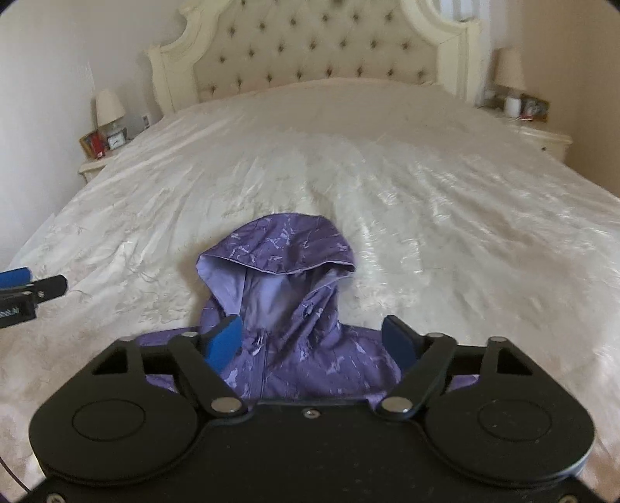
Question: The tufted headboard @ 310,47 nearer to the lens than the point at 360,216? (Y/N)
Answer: N.

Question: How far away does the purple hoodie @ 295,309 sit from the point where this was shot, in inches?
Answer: About 13.9 in.

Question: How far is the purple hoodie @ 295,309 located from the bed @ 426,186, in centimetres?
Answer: About 41.3 cm.

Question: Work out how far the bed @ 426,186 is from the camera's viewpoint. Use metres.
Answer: About 0.584 m.

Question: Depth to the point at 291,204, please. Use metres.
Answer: About 0.576 m.

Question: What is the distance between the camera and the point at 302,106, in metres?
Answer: About 1.069 m.

